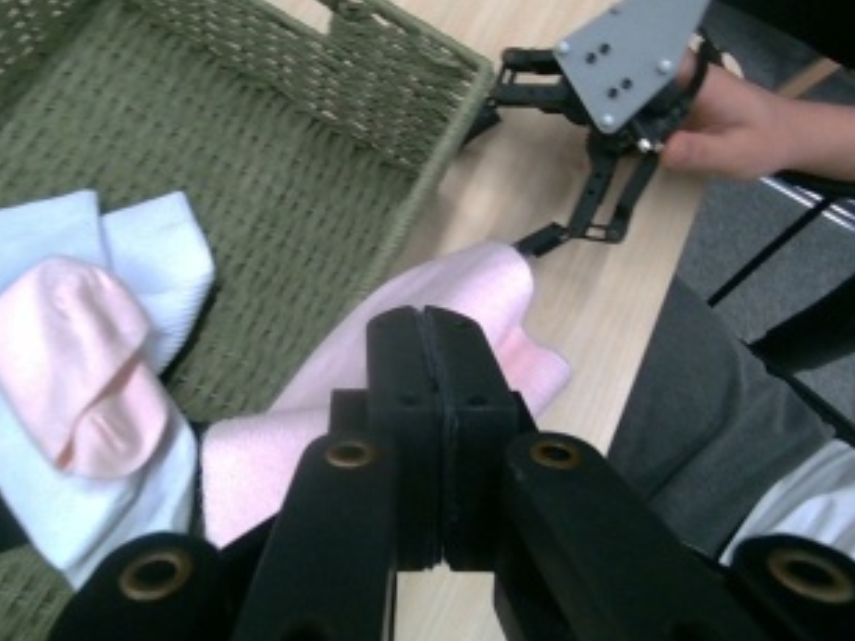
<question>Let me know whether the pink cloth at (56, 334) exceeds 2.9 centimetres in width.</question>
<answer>yes</answer>
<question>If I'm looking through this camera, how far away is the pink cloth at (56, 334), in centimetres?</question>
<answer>28.4</answer>
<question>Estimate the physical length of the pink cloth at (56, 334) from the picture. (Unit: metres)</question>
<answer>0.109</answer>
